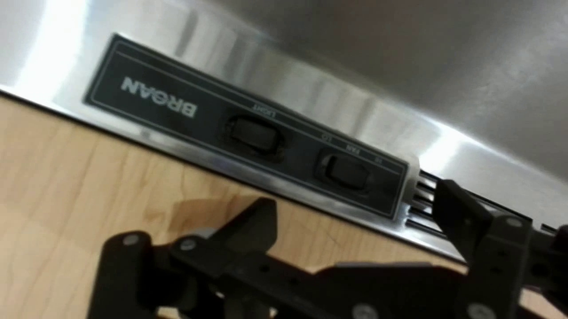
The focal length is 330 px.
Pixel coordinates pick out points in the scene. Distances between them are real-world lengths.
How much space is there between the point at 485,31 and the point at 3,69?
178 mm

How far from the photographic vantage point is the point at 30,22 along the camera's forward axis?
12.3cm

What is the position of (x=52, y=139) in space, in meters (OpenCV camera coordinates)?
(-0.089, -0.008, 0.124)

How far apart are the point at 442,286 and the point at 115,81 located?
5.31 inches

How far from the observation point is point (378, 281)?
0.296 ft

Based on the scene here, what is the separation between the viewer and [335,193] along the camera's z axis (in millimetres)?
153

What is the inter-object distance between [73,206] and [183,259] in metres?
0.055

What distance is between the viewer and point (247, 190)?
14.3 centimetres

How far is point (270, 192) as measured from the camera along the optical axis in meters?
0.146

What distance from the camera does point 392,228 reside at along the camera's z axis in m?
0.161

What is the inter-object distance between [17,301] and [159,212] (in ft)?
0.185

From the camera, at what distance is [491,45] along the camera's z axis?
124mm

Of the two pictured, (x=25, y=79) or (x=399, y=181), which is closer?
(x=25, y=79)

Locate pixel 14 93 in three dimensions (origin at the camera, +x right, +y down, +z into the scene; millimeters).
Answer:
(-101, -25, 121)

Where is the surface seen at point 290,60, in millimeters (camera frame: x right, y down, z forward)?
(2, -46, 149)

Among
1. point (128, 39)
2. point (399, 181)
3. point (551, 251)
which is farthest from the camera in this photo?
point (399, 181)

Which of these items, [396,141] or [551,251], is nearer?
[551,251]

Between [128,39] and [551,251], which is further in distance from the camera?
[128,39]

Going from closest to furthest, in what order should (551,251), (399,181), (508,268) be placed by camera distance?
(508,268) → (551,251) → (399,181)

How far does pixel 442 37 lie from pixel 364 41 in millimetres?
30

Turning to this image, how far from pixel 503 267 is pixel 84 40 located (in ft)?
0.530

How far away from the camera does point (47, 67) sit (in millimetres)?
124

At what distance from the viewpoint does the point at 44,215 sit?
0.400 feet
